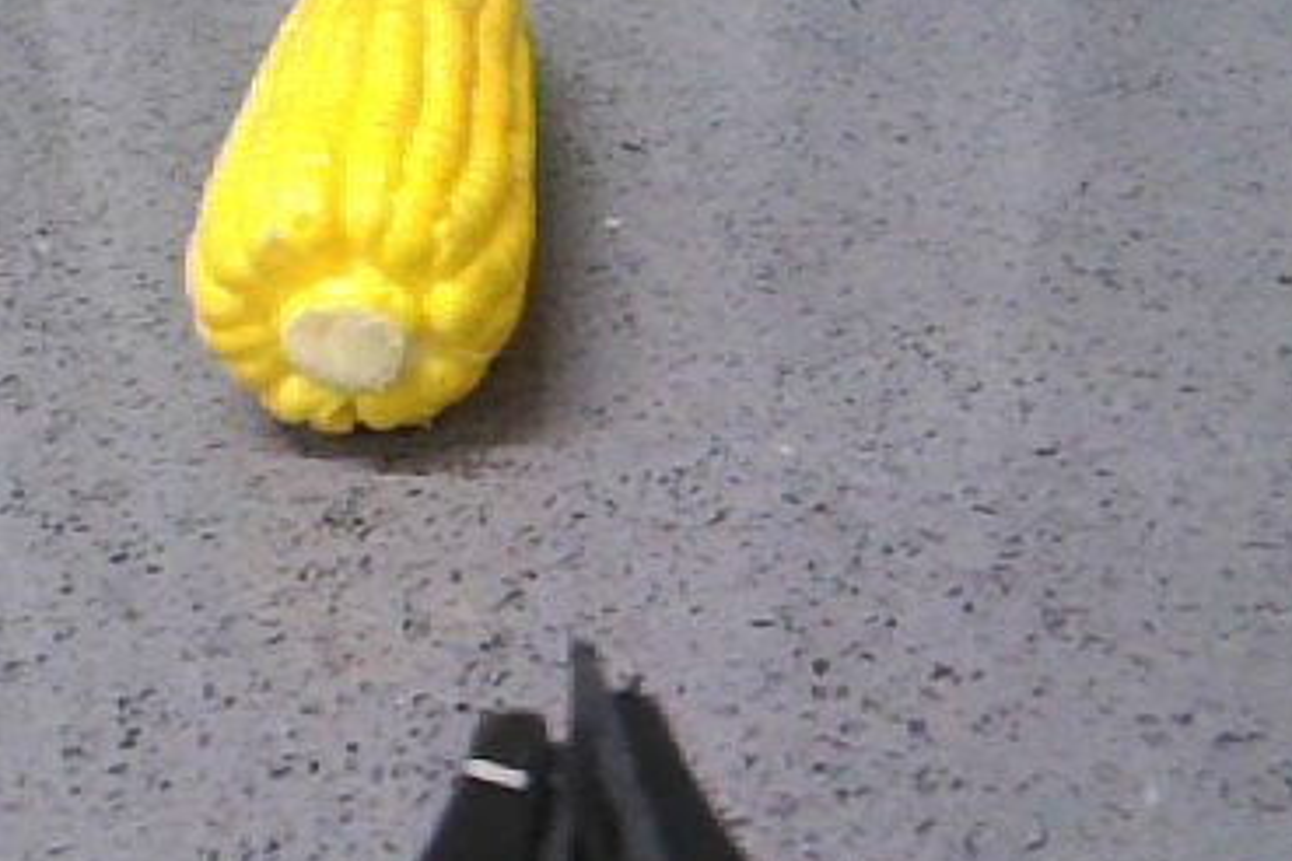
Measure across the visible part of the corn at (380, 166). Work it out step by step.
True size ~ 5.0 cm
Endpoints: (215, 166), (537, 166)
Size in the image = 537 - 215 = 322 px
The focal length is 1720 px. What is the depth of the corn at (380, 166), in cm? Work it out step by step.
Distance = focal length * true size / size in the image = 1720 * 5.0 / 322 = 26.7 cm
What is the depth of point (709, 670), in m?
0.22
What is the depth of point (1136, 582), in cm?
22.9
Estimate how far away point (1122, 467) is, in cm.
25.1
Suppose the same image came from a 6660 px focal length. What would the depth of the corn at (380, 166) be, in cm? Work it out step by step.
Distance = focal length * true size / size in the image = 6660 * 5.0 / 322 = 103.4 cm
